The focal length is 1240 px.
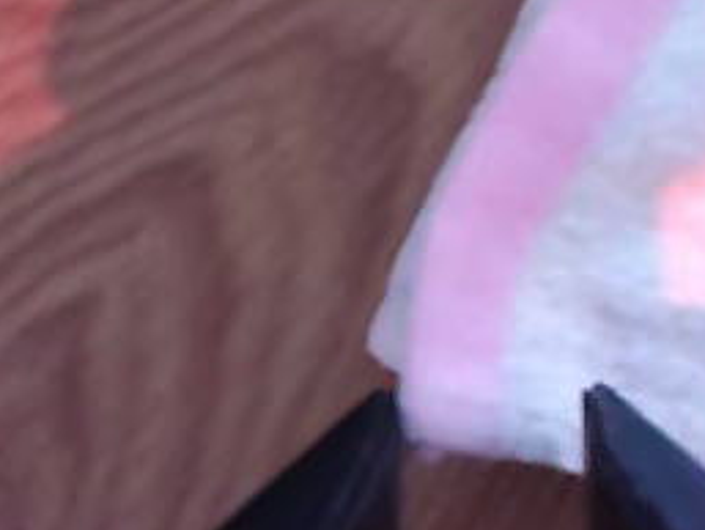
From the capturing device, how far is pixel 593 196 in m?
0.143

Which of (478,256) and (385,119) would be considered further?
(385,119)

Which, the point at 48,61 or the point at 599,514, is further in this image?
the point at 48,61

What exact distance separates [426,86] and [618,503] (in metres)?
0.073

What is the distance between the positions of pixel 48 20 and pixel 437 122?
2.31 inches

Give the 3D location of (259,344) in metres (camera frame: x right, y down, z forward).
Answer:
(-0.012, 0.010, 0.166)

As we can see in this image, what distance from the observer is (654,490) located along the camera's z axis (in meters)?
0.105

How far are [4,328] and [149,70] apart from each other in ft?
0.132

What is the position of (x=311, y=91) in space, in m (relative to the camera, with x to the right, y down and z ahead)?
(-0.006, -0.024, 0.169)

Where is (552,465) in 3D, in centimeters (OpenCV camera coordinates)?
(2.5, 2.5, 15.6)

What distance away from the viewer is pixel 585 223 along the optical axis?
14.3 cm

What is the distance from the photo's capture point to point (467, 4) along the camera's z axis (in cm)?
16.5

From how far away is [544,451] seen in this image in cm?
14.4

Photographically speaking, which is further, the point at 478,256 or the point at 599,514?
the point at 478,256

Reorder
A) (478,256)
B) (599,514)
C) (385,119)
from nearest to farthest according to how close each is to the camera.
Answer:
(599,514) < (478,256) < (385,119)

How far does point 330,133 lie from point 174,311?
0.104ft

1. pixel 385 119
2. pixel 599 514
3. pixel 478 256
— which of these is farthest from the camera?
pixel 385 119

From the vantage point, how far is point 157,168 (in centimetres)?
17.2

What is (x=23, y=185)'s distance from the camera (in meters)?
0.176

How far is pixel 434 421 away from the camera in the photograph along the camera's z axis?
14.5 cm

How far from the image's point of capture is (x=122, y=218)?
17.2 centimetres

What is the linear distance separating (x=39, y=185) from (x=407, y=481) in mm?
65
